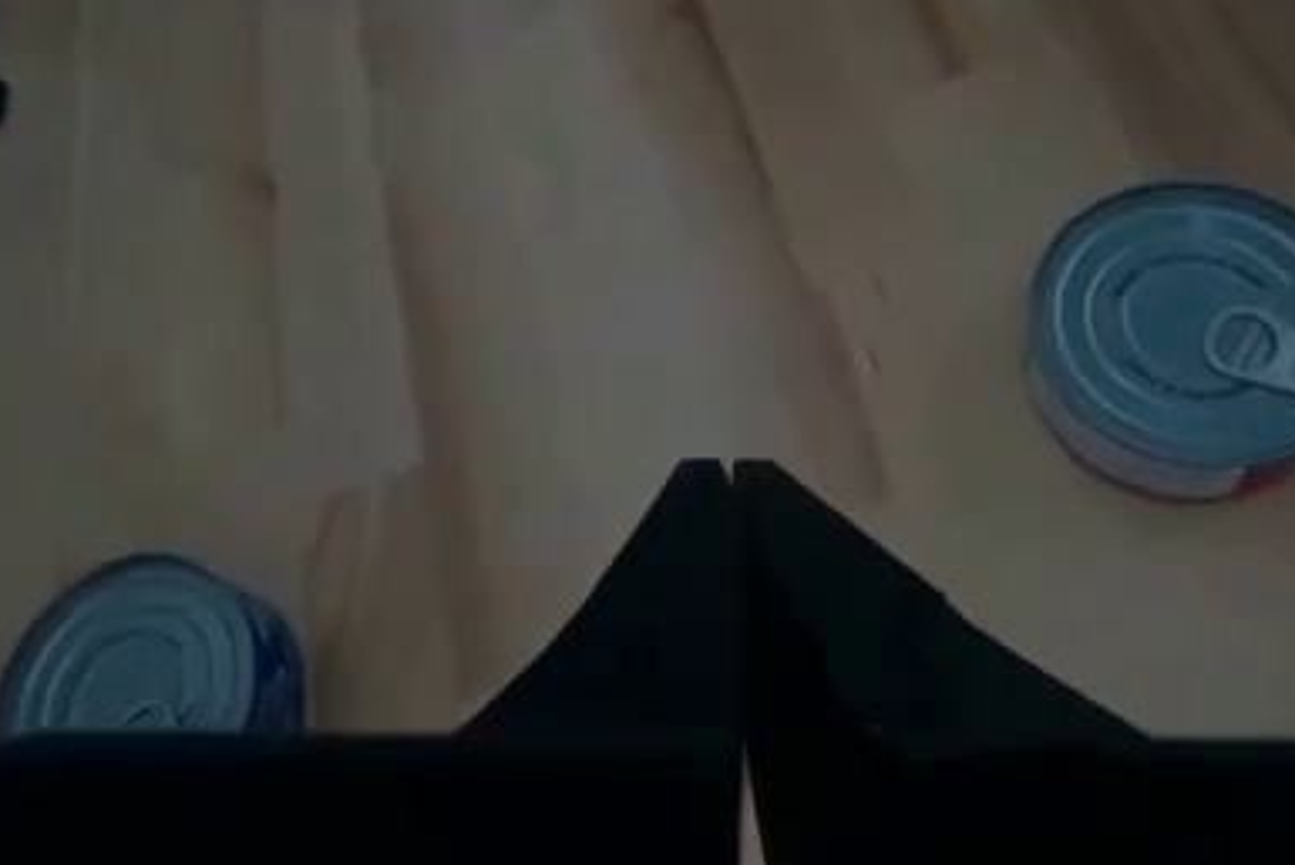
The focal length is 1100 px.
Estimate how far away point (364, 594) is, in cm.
34.4
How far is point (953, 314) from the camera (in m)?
0.342
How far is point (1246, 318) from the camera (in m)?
0.290
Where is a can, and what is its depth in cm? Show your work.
Pixel: (1205, 324)
Edges: (1204, 186), (1204, 499)
Apparent span = 499 - 186 = 313 px
True span ≈ 8.8 cm
Depth = focal length * true span / apparent span = 1100 * 8.8 / 313 = 30.9 cm
